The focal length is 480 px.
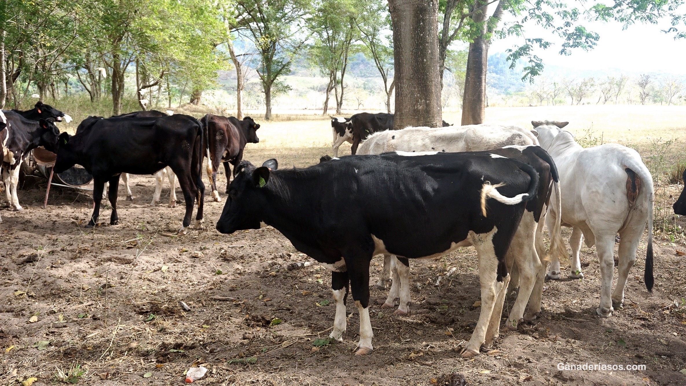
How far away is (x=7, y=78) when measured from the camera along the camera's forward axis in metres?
16.3

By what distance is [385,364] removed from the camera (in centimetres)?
400

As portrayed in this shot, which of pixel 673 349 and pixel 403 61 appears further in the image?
pixel 403 61

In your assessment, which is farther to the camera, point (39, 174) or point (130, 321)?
point (39, 174)

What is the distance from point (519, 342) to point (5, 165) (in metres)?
9.67

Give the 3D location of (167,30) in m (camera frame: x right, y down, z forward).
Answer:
(-6.90, -6.38, 18.97)

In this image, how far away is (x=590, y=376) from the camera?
12.3ft

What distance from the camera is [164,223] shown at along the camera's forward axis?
8.70 metres

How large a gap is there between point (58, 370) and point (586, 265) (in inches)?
236

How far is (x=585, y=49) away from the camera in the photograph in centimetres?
1661

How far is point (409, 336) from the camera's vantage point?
4559 mm

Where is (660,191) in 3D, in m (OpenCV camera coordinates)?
(6.07, -0.03, 9.24)

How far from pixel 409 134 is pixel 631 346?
3.69 metres

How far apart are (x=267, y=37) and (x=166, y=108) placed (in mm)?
10481

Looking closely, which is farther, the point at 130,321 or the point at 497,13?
the point at 497,13

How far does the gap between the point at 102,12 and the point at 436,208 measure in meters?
17.1

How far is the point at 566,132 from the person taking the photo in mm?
6250

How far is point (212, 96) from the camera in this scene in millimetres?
45781

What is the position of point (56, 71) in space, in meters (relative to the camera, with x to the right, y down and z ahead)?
(-13.39, -5.68, 22.58)

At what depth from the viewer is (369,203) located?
4.18 metres

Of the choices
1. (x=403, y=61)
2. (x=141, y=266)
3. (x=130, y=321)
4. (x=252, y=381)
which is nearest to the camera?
(x=252, y=381)

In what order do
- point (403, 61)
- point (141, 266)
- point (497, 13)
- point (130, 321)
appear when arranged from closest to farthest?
point (130, 321), point (141, 266), point (403, 61), point (497, 13)

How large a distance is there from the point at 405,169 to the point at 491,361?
176 centimetres
